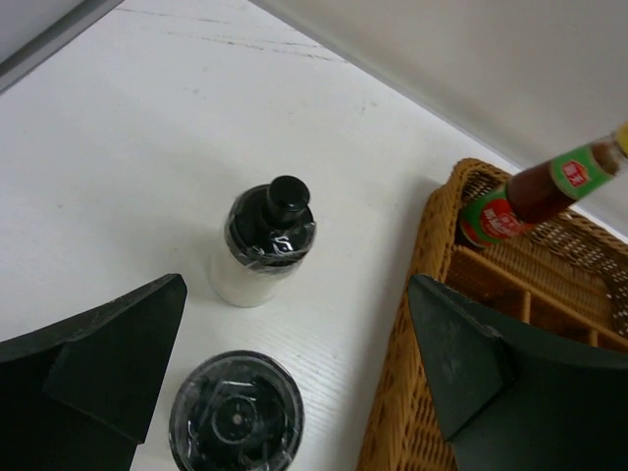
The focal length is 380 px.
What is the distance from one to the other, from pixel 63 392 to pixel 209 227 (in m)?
0.276

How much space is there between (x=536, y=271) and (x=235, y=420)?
0.415 metres

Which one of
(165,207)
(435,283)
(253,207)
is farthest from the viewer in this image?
(165,207)

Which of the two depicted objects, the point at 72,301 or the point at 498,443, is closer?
the point at 498,443

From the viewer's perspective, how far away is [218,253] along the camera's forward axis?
287 mm

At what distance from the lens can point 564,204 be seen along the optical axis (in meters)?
0.330

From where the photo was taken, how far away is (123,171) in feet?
1.125

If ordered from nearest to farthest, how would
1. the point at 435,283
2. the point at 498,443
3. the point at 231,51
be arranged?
the point at 498,443, the point at 435,283, the point at 231,51

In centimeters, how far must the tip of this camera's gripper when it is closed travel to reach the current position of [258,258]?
9.3

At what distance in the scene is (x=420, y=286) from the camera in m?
0.134

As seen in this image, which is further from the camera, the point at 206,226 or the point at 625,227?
the point at 625,227

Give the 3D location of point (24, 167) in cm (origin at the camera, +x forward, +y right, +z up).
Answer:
(31.6, -23.7, 6.2)

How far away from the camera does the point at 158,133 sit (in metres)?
0.369

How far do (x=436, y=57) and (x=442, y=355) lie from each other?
494 mm

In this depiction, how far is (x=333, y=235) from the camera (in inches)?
15.28

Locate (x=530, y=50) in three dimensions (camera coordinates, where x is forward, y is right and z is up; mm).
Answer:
(447, 264, 225)

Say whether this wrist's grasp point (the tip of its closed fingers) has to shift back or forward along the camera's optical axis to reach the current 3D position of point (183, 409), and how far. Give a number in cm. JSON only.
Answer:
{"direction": "forward", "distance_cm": 2.1}

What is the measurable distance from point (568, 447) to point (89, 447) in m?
0.098

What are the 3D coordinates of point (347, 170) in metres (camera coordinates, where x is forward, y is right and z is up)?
(0.429, 0.046, 0.079)

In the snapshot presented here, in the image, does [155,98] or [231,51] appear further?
[231,51]

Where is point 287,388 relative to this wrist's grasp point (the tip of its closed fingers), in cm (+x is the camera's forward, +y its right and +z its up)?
(3.8, -0.5, -5.6)

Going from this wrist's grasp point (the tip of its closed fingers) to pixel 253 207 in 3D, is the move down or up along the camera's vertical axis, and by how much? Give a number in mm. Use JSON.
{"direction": "up", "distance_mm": 37}

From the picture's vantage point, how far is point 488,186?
0.428 meters

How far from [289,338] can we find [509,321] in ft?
0.840

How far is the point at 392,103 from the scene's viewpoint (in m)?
0.500

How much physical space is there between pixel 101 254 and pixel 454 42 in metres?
0.469

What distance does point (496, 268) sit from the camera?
1.180ft
